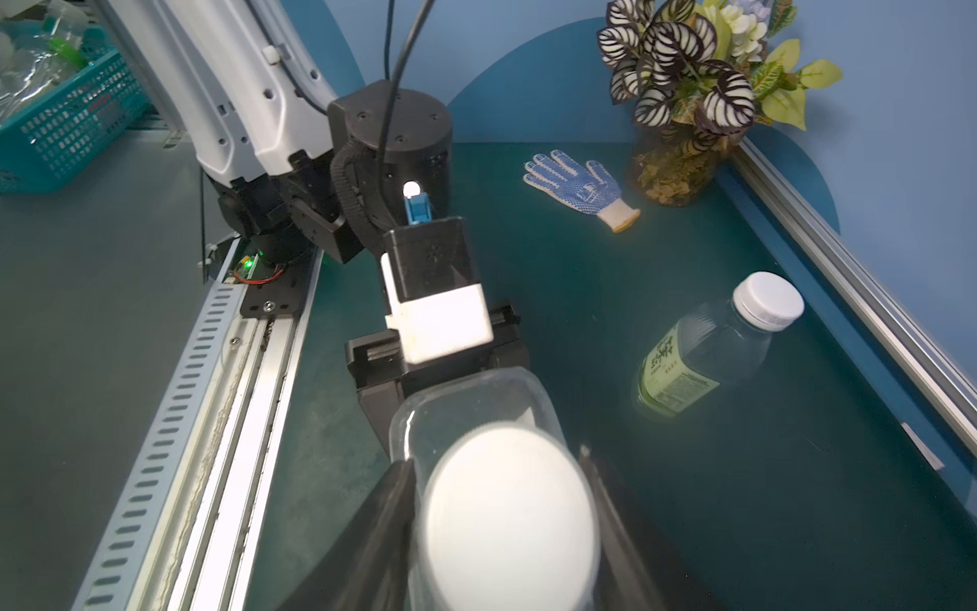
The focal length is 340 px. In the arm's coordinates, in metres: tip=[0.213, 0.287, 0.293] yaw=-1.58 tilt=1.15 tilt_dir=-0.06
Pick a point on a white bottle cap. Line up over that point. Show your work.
White bottle cap: at (768, 302)
Where the gripper would land: (507, 484)
Error right in the image ≈ 0.212 m
Error up in the image ≈ 0.133 m
Image right, in the arm's axes = (cos(yaw), sin(yaw)) = (cos(-1.58), sin(-1.58)) = (-0.009, -1.000)
Image up, in the arm's axes = (-sin(yaw), cos(yaw)) = (1.000, -0.009)
Move = error right × image right + error up × image up = 0.212 × (-0.009, -1.000) + 0.133 × (1.000, -0.009) = (0.131, -0.213) m
New position = tip + move = (0.213, 0.287) + (0.131, -0.213) = (0.344, 0.074) m
Distance to move = √(0.131² + (-0.213)²) = 0.250 m
Lined up before moving (within 0.02 m)? 0.250 ≥ 0.02, so no
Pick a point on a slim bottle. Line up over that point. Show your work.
Slim bottle: at (714, 346)
Where the gripper would land: (507, 484)
Error right in the image ≈ 0.201 m
Error up in the image ≈ 0.127 m
Image right, in the arm's axes = (cos(yaw), sin(yaw)) = (cos(-1.58), sin(-1.58)) = (-0.009, -1.000)
Image up, in the arm's axes = (-sin(yaw), cos(yaw)) = (1.000, -0.009)
Move = error right × image right + error up × image up = 0.201 × (-0.009, -1.000) + 0.127 × (1.000, -0.009) = (0.125, -0.202) m
New position = tip + move = (0.213, 0.287) + (0.125, -0.202) = (0.338, 0.085) m
Distance to move = √(0.125² + (-0.202)²) = 0.238 m
Lined up before moving (within 0.02 m)? 0.238 ≥ 0.02, so no
